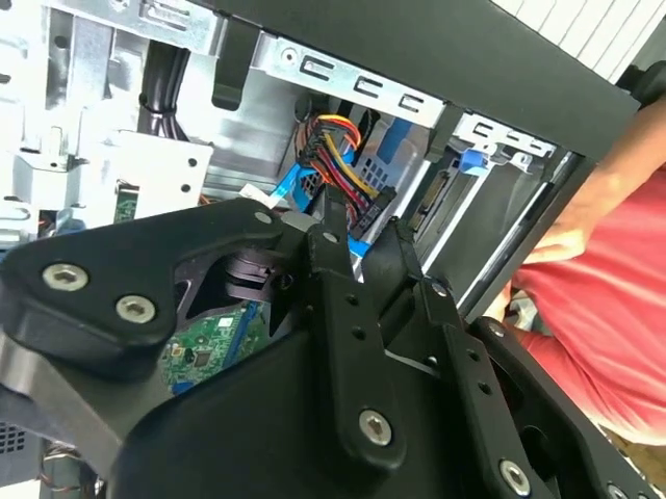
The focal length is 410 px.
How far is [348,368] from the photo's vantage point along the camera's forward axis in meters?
0.071

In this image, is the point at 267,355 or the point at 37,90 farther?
the point at 37,90

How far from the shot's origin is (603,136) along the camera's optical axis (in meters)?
0.227

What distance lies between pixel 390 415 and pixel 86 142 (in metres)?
0.118

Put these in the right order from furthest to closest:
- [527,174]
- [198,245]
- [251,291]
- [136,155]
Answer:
1. [527,174]
2. [136,155]
3. [251,291]
4. [198,245]

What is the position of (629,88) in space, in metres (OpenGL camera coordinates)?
(0.527, 0.281, -0.721)

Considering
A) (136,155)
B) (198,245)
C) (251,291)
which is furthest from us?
(136,155)

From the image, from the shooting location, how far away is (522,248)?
264 mm

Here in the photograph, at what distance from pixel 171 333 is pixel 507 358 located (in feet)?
0.276

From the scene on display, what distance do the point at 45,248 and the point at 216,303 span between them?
42mm

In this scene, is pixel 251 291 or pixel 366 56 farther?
pixel 366 56

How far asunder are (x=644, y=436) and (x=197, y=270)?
0.973 meters

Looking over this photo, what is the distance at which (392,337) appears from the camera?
117mm

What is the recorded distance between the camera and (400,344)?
0.361ft

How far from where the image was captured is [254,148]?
0.332m

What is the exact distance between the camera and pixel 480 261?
0.904 ft

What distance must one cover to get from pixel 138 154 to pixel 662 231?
771 millimetres

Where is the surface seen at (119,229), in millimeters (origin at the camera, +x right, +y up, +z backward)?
(-42, 4, -80)

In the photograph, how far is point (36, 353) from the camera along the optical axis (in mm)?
60

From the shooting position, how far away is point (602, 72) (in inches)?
18.37

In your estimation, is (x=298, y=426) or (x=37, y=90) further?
(x=37, y=90)

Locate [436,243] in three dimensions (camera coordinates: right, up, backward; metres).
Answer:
(0.064, 0.002, -0.252)

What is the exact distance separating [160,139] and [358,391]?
106 millimetres
